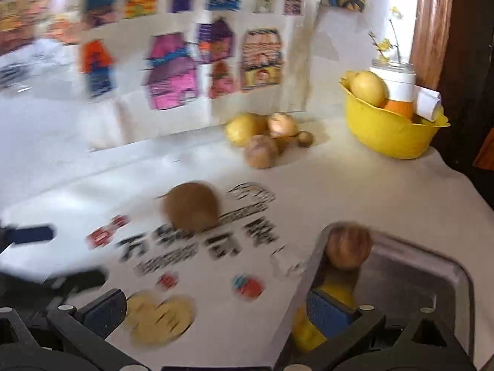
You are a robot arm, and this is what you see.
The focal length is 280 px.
To slide the striped brown fruit at (349, 247) away from the brown kiwi, which way should I push it, right or left, from the camera's view?
=> right
Does nudging the brown kiwi on its left side, as the camera sees it, move it farther or closer, relative to the striped brown fruit at (349, 247)?
=> closer
